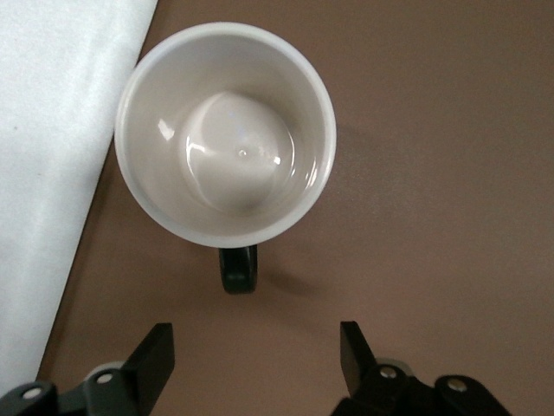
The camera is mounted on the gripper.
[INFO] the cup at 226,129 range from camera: 22.5 cm
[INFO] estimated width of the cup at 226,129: 9.6 cm
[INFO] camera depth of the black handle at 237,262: 17.9 cm
